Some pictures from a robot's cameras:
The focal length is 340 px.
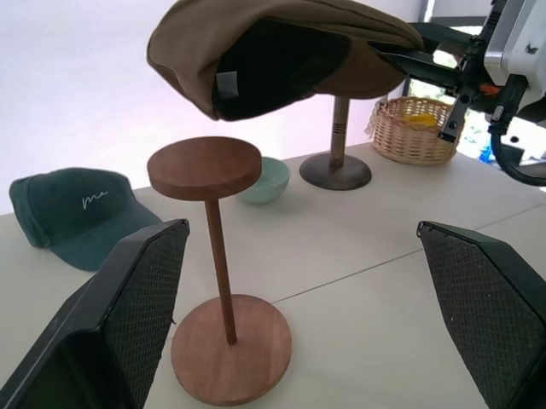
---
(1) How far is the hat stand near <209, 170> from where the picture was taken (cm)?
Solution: 23.0
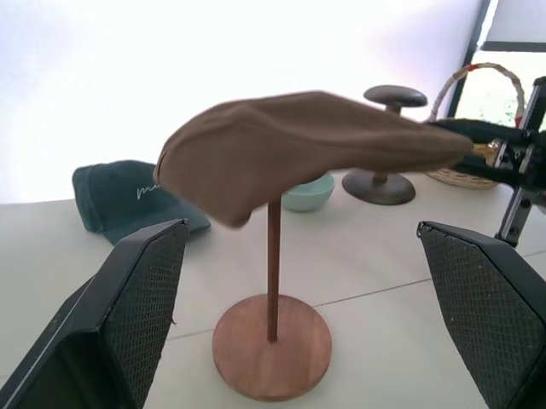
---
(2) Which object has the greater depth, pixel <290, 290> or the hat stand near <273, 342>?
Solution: pixel <290, 290>
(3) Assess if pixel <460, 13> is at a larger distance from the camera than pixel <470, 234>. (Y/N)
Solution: Y
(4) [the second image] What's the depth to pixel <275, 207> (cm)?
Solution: 27.9
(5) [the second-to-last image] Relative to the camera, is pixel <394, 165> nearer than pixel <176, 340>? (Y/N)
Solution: N
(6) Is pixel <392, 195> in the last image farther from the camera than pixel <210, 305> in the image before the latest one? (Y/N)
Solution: Y
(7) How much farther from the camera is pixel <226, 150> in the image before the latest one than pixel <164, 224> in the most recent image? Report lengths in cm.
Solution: 16.1
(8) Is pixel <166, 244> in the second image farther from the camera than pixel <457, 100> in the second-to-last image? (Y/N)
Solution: N
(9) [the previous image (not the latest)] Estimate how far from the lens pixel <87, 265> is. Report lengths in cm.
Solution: 48.9
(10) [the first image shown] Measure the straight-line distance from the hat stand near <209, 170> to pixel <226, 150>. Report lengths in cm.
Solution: 3.4
